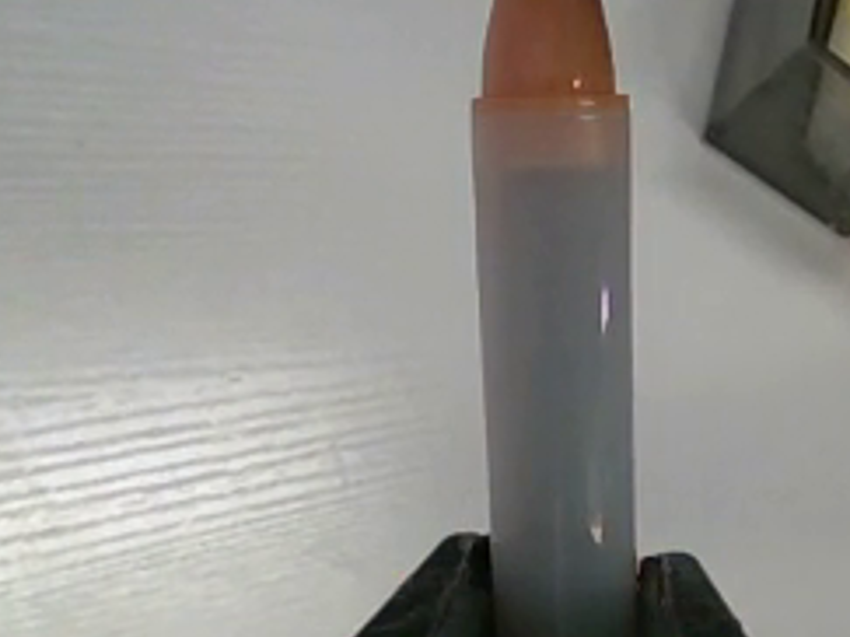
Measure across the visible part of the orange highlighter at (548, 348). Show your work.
Real span ≈ 1.3 cm
Endpoints: (483, 349), (630, 347)
Span in the image = √((630 - 483)² + (349 - 347)²) = 147 px
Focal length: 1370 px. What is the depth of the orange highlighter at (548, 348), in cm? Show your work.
Depth = focal length × real span / span in the image = 1370 × 1.3 / 147 = 12.1 cm
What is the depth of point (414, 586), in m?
0.125
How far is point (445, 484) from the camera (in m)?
0.371
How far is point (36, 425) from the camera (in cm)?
31.0
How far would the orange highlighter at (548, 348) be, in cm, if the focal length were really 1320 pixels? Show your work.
Depth = focal length × real span / span in the image = 1320 × 1.3 / 147 = 11.7 cm
